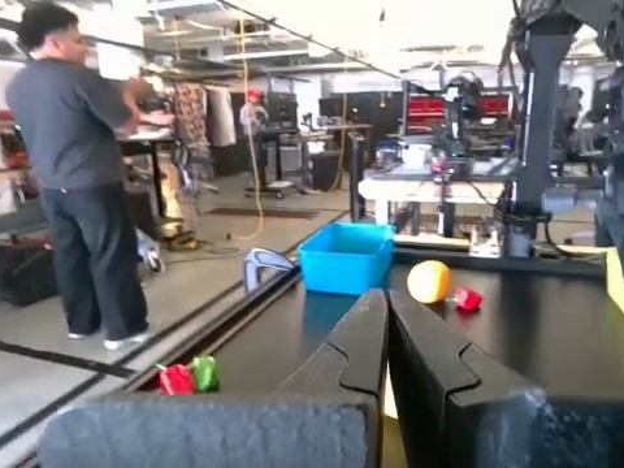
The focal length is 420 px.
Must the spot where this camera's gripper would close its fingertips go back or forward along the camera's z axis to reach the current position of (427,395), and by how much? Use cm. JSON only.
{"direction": "back", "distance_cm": 4.1}

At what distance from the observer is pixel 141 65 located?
4.403 meters

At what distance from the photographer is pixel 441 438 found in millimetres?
61

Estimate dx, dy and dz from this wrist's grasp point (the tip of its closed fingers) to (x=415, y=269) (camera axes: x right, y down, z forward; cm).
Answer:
(12.3, 2.9, 46.5)

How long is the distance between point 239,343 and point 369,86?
4.119 meters

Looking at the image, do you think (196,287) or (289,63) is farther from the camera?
(289,63)

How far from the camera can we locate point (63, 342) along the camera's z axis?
223.0cm

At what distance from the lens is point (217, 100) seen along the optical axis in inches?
176.85

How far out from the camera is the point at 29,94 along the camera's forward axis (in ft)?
5.830

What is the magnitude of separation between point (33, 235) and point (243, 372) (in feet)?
9.964

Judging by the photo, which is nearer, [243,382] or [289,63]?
[243,382]

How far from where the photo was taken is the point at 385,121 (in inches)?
166.77

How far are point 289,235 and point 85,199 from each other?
7.131 feet

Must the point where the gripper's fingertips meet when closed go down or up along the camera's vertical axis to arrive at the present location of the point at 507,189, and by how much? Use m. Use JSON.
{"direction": "up", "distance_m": 0.096}

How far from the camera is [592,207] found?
0.435 meters

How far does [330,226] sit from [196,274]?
250.0 centimetres

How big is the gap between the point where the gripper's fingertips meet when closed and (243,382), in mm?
344

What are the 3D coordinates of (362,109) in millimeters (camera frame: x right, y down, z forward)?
(522, -1278, 4315)

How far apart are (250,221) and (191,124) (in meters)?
1.134

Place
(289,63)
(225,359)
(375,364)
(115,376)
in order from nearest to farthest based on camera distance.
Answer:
(375,364) < (225,359) < (115,376) < (289,63)

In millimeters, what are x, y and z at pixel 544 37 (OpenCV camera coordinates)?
(343, -292, 592)

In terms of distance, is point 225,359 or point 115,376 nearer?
point 225,359

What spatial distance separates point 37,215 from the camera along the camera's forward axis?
2955mm

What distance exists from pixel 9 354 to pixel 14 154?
1911mm

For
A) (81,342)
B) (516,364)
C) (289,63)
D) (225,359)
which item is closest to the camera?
(516,364)

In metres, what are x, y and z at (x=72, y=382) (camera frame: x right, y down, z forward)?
(-1.018, 0.636, 1.880)

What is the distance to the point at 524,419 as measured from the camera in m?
0.037
